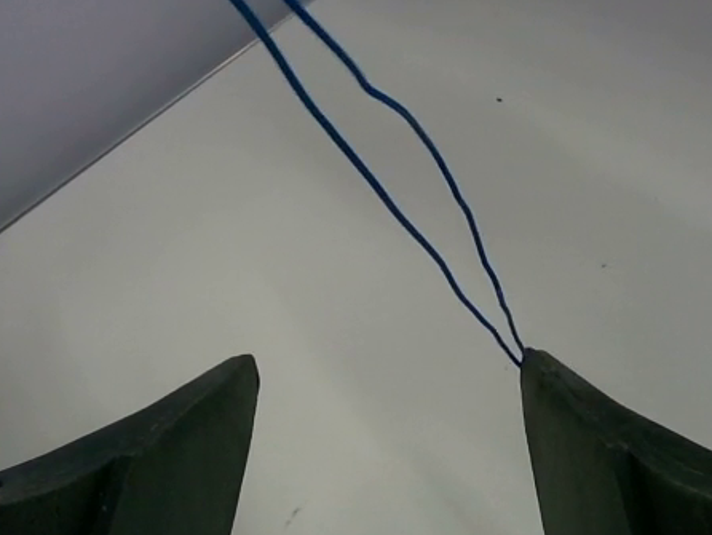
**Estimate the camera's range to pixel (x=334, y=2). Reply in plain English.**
Pixel (x=334, y=2) appears at a camera distance of 650 mm.

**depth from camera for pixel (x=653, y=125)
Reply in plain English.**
The camera sees pixel (x=653, y=125) at a depth of 410 mm.

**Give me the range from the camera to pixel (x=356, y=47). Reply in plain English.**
The z-distance from the camera to pixel (x=356, y=47) is 586 mm.

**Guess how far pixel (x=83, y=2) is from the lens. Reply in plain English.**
Along the camera's viewing axis, pixel (x=83, y=2) is 627 mm out.

